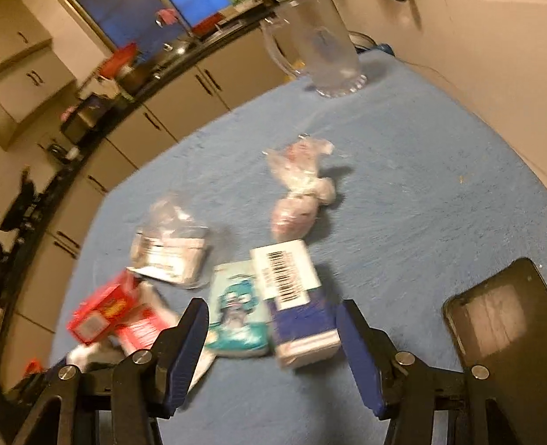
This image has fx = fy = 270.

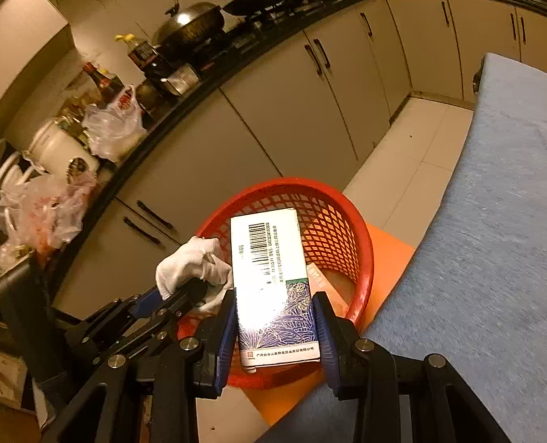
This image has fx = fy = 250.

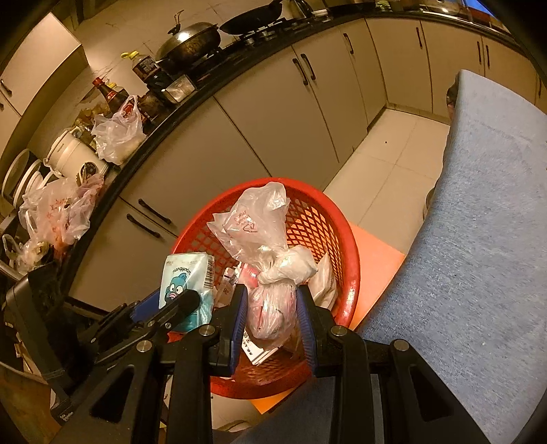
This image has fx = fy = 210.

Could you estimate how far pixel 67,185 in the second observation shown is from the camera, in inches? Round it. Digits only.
17

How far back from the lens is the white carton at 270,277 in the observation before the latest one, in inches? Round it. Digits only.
4

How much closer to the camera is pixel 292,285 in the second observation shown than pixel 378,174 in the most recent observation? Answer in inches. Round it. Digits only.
35

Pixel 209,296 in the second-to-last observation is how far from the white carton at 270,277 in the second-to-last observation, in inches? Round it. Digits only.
4

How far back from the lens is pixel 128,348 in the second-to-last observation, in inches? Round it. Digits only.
5

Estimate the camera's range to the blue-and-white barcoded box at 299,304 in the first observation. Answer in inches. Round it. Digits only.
6

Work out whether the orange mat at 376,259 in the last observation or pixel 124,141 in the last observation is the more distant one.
pixel 124,141 in the last observation

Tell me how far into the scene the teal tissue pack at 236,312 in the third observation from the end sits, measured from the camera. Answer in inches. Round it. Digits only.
8

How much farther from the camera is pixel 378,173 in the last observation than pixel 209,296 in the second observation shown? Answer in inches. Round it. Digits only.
32

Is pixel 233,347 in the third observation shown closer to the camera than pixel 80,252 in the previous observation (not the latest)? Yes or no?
yes

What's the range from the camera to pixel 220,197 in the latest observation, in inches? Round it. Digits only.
9

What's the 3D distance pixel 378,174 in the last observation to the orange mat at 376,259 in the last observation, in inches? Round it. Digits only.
35

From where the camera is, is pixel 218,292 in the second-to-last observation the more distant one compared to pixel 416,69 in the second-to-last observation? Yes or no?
no

